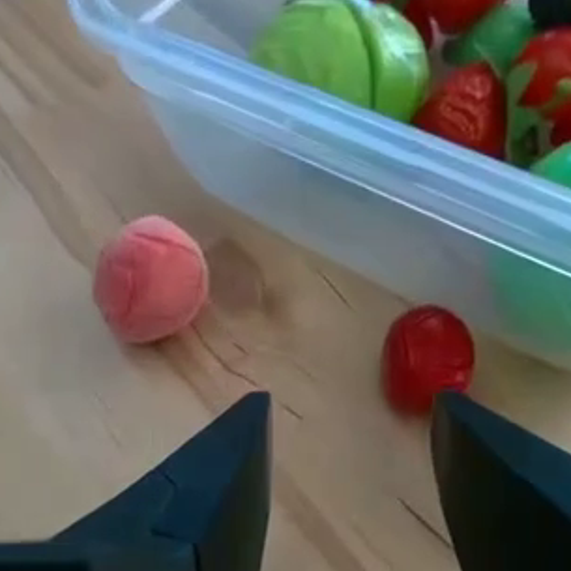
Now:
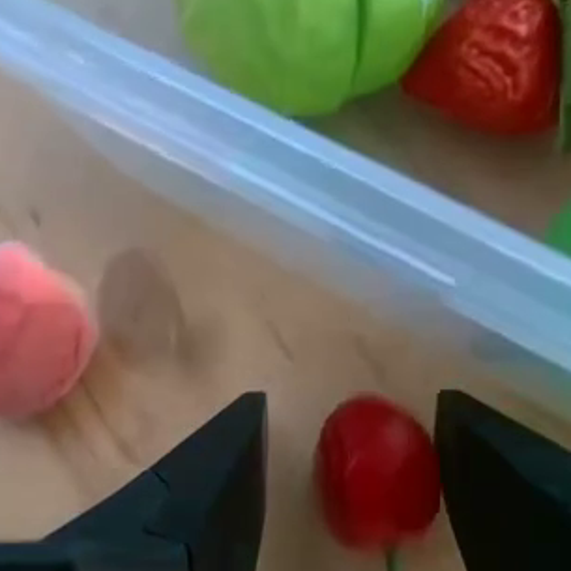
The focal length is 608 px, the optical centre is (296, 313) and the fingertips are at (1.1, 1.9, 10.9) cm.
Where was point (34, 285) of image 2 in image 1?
[174, 235]
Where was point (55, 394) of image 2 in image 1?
[183, 318]
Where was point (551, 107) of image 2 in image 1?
[501, 145]
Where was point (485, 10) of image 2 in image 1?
[455, 83]
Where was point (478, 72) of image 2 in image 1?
[452, 121]
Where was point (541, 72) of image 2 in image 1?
[492, 122]
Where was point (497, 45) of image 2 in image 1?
[462, 104]
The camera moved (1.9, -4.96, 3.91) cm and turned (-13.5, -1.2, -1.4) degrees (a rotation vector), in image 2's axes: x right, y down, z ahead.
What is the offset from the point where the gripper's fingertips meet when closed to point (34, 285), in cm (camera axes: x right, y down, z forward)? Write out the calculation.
Same point in image 1: (174, 235)
Lens distortion: small
Without the rotation = (174, 235) rotated by (13.5, 1.2, 1.4) degrees = (184, 80)
Parallax in y = 80 − 285 = -205 px
Pixels from centre = 80 − 313 = -233 px
Depth = (focal length × move down − pixels from centre × move ahead) ÷ parallax = (608 × (-4.96) − (-233) × 3.91) ÷ (-205) = (-3015.68 − (-911.03)) ÷ (-205) = -2104.65 ÷ (-205) = 10.3 cm
Right of the camera = (x − centre x) × depth ÷ focal length = (34 − 296) × 10.3 ÷ 608 = -4.4 cm
Down from the camera = (y − centre y) × depth ÷ focal length = (285 − 313) × 10.3 ÷ 608 = -0.5 cm
Offset = (right, down, depth) − fingertips = (-4.4, -0.5, 10.3) − (1.1, 1.9, 10.9) = (-5.5, -2.4, -0.6) cm
Between the fingers? no
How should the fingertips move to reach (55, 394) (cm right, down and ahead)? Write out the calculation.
Same point in image 1: (183, 318)
Lens distortion: small
Without the rotation = (183, 318) rotated by (13.5, 1.2, 1.4) degrees = (195, 170)
Parallax in y = 170 − 394 = -224 px
Pixels from centre = 170 − 313 = -143 px
Depth = (focal length × move down − pixels from centre × move ahead) ÷ parallax = (608 × (-4.96) − (-143) × 3.91) ÷ (-224) = (-3015.68 − (-559.13)) ÷ (-224) = -2456.55 ÷ (-224) = 11.0 cm
Right of the camera = (x − centre x) × depth ÷ focal length = (55 − 296) × 11.0 ÷ 608 = -4.4 cm
Down from the camera = (y − centre y) × depth ÷ focal length = (394 − 313) × 11.0 ÷ 608 = 1.5 cm
Offset = (right, down, depth) − fingertips = (-4.4, 1.5, 11.0) − (1.1, 1.9, 10.9) = (-5.5, -0.4, 0.1) cm
Between the fingers? no
